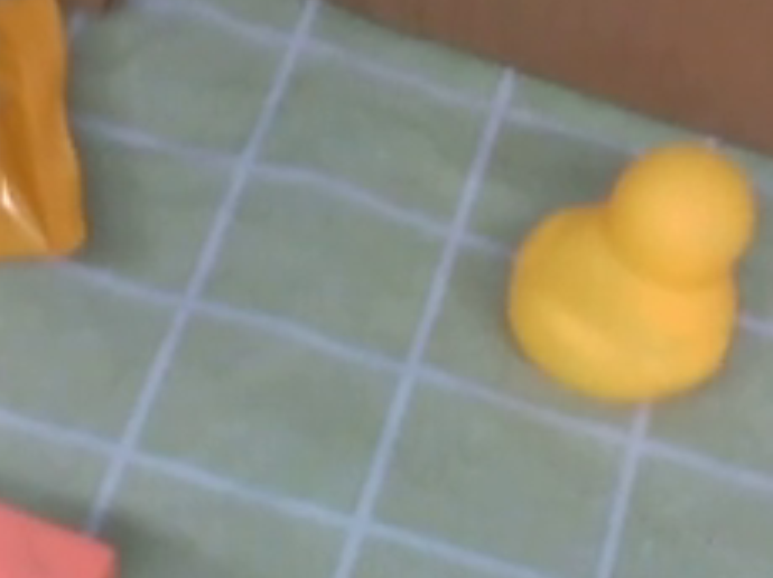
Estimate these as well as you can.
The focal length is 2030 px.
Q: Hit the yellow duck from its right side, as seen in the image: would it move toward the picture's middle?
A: Yes.
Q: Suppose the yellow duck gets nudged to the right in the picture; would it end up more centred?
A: No.
